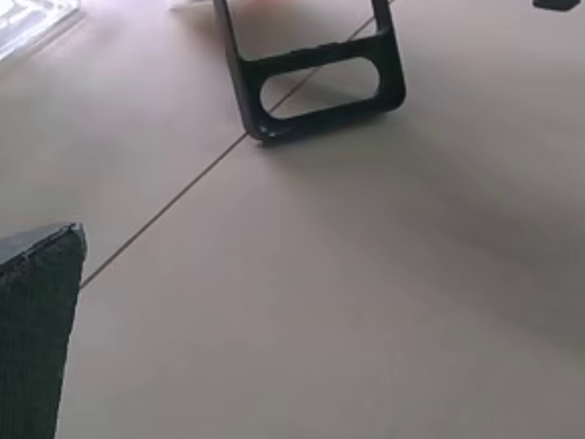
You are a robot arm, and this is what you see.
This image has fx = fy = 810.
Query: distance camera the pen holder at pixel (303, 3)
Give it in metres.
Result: Approx. 0.441 m.
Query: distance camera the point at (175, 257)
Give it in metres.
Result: Approx. 0.308 m.
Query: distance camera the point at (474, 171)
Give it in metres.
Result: Approx. 0.350 m.
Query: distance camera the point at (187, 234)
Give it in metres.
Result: Approx. 0.317 m.
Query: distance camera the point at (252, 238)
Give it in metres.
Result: Approx. 0.316 m.
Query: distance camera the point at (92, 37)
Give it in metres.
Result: Approx. 0.413 m.
